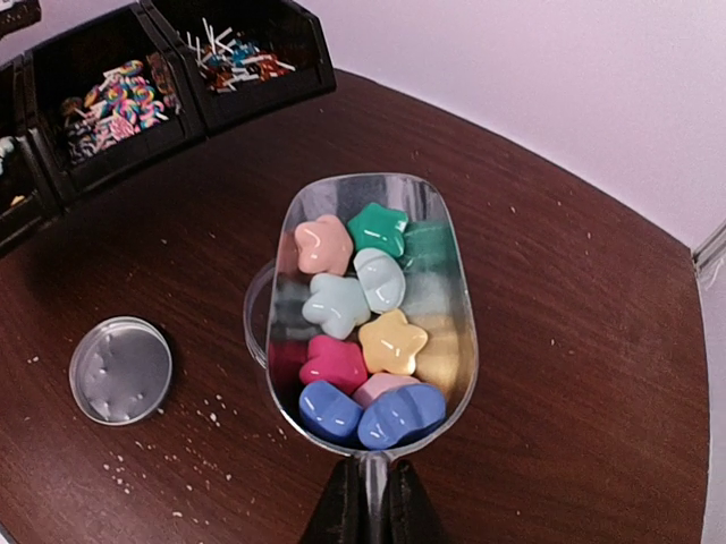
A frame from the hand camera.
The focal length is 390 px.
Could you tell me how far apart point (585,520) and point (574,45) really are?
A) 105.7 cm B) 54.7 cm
B
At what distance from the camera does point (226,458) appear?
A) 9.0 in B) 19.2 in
A
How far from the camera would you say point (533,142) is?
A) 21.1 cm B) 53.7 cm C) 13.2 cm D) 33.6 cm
B
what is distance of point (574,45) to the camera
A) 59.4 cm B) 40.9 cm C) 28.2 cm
B
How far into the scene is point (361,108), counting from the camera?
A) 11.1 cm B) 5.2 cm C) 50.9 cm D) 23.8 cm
C
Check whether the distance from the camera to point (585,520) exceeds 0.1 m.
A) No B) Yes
B
